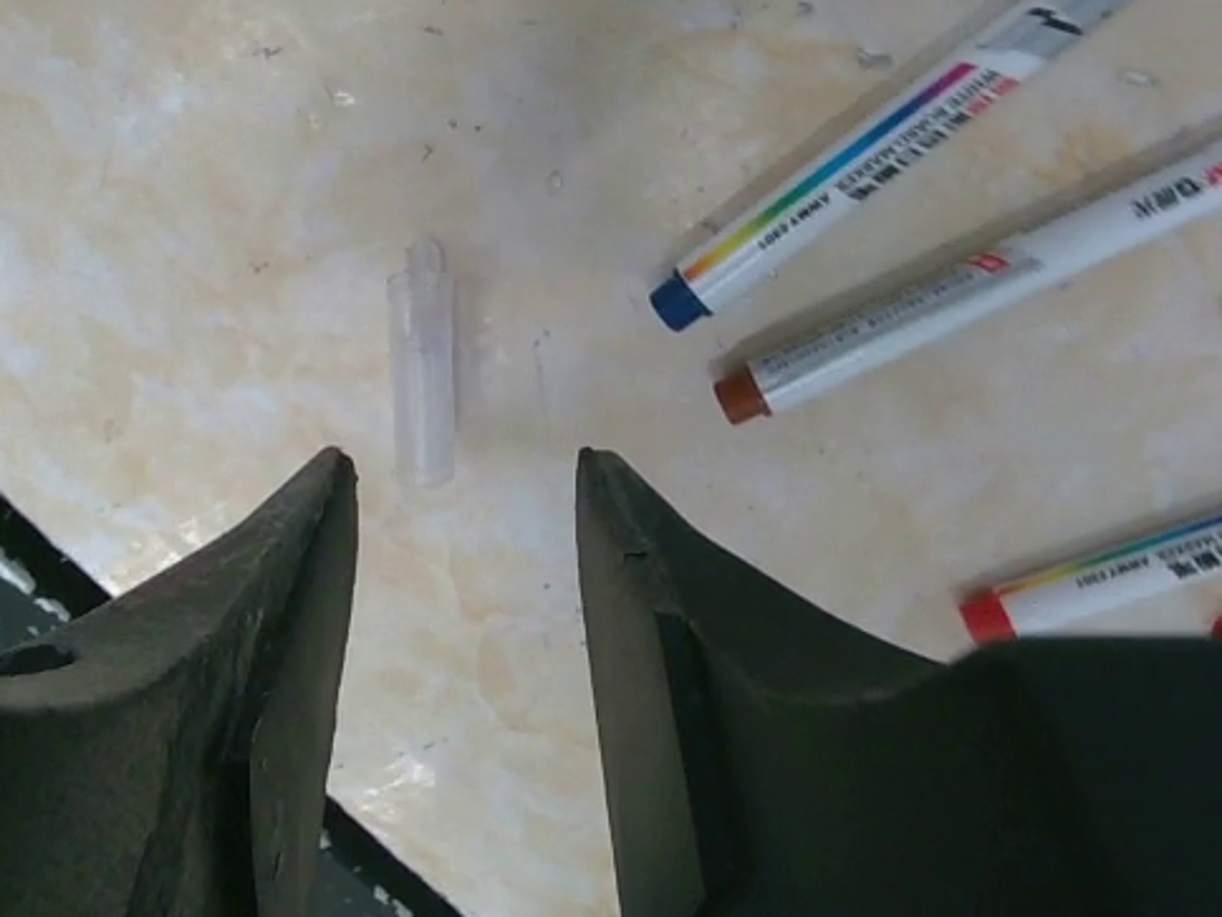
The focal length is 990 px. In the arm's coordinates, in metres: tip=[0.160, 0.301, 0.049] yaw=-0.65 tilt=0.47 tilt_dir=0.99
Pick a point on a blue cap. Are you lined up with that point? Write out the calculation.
Blue cap: at (677, 304)
Going straight down, the gripper lands at: (480, 349)
Error right in the image ≈ 0.034 m
Error up in the image ≈ 0.013 m
Image right, in the arm's axes = (cos(yaw), sin(yaw)) = (cos(-0.65), sin(-0.65)) = (0.796, -0.605)
Image up, in the arm's axes = (-sin(yaw), cos(yaw)) = (0.605, 0.796)
Move = error right × image right + error up × image up = 0.034 × (0.796, -0.605) + 0.013 × (0.605, 0.796) = (0.035, -0.010) m
Goal = tip + move = (0.160, 0.301) + (0.035, -0.010) = (0.195, 0.291) m
Distance to move = √(0.035² + (-0.010)²) = 0.036 m
Lined up (within 0.02 m)? 0.036 ≥ 0.02, so no
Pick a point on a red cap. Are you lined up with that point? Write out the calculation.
Red cap: at (985, 620)
Going straight down, the gripper lands at: (480, 349)
Error right in the image ≈ 0.103 m
Error up in the image ≈ -0.055 m
Image right, in the arm's axes = (cos(yaw), sin(yaw)) = (cos(-0.65), sin(-0.65)) = (0.796, -0.605)
Image up, in the arm's axes = (-sin(yaw), cos(yaw)) = (0.605, 0.796)
Move = error right × image right + error up × image up = 0.103 × (0.796, -0.605) + (-0.055) × (0.605, 0.796) = (0.049, -0.106) m
Goal = tip + move = (0.160, 0.301) + (0.049, -0.106) = (0.209, 0.195) m
Distance to move = √(0.049² + (-0.106)²) = 0.117 m
Lined up (within 0.02 m)? 0.117 ≥ 0.02, so no
